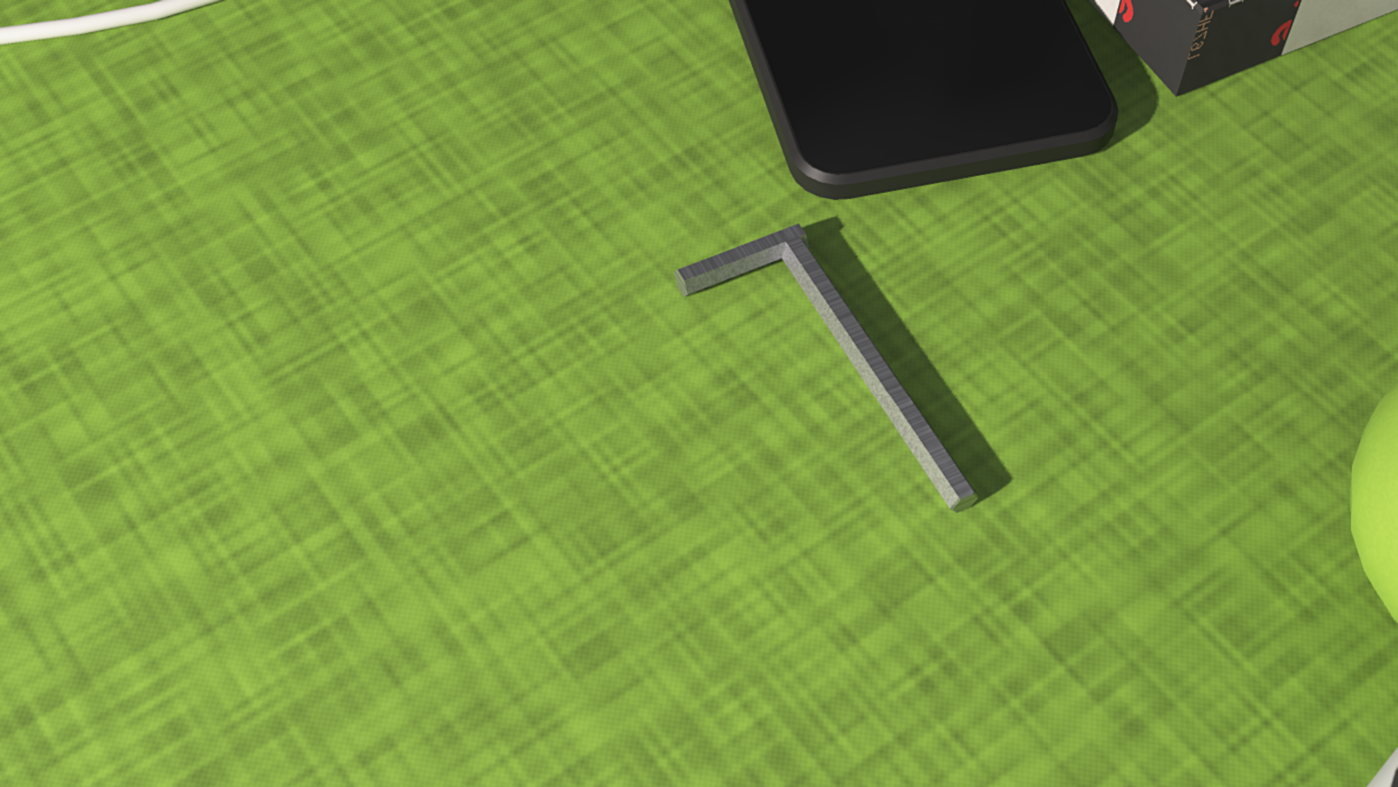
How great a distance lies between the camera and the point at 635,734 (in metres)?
0.33

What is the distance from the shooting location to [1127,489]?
0.36 m

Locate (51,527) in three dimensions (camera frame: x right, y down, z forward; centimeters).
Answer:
(-12.5, 2.6, 35.2)

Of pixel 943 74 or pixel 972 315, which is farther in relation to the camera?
pixel 943 74

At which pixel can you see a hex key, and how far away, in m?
(850, 342), 0.372 m

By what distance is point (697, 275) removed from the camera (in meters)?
0.38

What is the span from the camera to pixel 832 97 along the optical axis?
407 mm

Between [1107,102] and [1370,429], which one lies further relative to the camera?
[1107,102]

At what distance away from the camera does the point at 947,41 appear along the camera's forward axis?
1.369 ft

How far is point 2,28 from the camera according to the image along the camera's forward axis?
42.4 cm

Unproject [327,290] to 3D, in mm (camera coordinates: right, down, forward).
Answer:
(-79, -22, 385)

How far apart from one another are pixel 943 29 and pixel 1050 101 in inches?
1.26

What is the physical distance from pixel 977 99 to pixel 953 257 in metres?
0.04

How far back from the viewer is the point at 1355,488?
0.33 m

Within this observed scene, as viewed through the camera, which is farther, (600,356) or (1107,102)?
(1107,102)

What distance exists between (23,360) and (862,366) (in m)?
0.17

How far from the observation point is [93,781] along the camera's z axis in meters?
0.32

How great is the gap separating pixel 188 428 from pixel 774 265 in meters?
0.13
